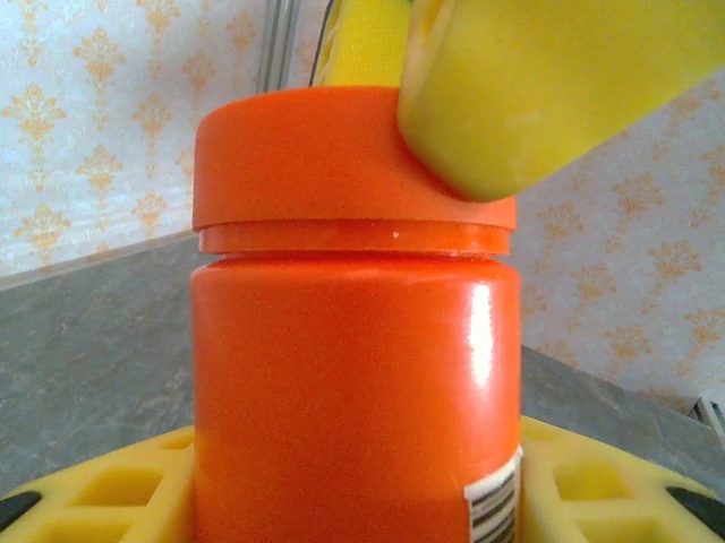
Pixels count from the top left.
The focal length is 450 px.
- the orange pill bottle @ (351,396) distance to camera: 0.05 m.
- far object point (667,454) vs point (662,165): Point (662,165).
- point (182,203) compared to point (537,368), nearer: Point (537,368).
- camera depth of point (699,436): 0.50 m.
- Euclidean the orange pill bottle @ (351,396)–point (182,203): 0.68 m.
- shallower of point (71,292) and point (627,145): Point (71,292).
